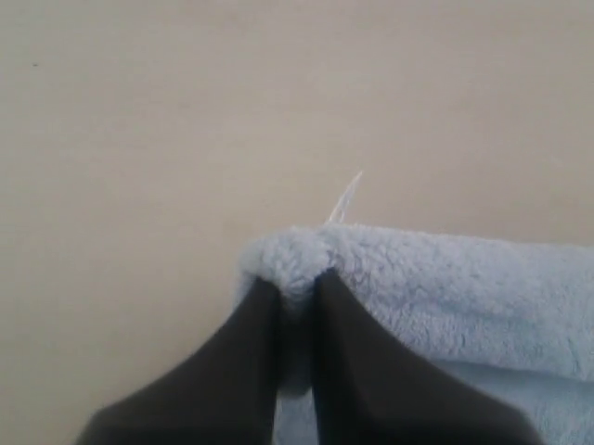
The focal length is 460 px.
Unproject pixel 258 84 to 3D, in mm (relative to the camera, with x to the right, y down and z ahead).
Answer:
(-33, -105, 409)

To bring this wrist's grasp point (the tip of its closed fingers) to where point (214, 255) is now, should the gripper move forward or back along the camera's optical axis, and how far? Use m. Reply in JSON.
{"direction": "forward", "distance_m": 0.216}

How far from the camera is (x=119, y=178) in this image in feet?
1.189

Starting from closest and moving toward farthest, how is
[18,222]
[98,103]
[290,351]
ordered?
[290,351] → [18,222] → [98,103]

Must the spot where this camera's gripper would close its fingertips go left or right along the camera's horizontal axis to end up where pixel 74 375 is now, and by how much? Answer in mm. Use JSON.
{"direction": "left", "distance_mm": 143}

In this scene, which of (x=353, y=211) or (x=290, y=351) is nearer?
(x=290, y=351)

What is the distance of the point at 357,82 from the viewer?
1.354 feet

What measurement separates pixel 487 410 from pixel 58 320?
0.319 meters

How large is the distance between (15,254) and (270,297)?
305mm

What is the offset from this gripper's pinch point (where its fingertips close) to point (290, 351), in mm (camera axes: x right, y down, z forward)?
(-3, 8, 2)

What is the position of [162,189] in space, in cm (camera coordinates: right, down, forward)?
(-10.4, -1.0, 35.9)

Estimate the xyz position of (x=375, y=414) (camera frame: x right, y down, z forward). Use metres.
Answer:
(0.009, 0.025, 0.054)

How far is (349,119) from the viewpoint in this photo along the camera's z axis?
394 mm

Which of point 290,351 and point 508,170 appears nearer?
point 290,351

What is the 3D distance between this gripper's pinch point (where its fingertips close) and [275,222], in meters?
0.230

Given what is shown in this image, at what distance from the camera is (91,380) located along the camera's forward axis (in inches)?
11.63

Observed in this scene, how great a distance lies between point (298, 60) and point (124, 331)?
0.893ft

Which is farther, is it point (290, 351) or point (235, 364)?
point (290, 351)

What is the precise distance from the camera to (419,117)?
15.63 inches

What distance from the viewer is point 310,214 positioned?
13.85 inches

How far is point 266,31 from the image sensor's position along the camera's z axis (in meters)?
0.439

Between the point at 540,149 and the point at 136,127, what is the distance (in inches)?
13.32

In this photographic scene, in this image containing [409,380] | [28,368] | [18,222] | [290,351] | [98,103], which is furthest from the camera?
[98,103]

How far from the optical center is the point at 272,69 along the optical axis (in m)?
0.418

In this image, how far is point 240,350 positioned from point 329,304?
0.080ft

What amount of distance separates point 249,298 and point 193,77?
35.1 cm

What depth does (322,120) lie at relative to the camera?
393 millimetres
